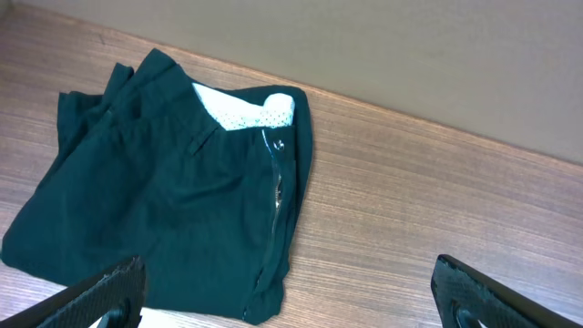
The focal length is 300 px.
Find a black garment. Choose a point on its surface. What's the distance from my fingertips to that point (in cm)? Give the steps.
Where the fingertips would meet: pixel (289, 269), depth: about 9.5 cm
Black garment: pixel (157, 189), depth: about 31.8 cm
Forward = object depth - fingertip depth = 31.8 - 9.5 = 22.3 cm
Right of the fingertips: about -14.5 cm
Down from the fingertips: about -0.6 cm
Distance = sqrt(forward^2 + right^2 + down^2) = sqrt(22.3^2 + (-14.5)^2 + (-0.6)^2) = 26.6 cm
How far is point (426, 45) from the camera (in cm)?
34.1
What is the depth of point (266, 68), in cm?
44.1
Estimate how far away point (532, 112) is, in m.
0.393
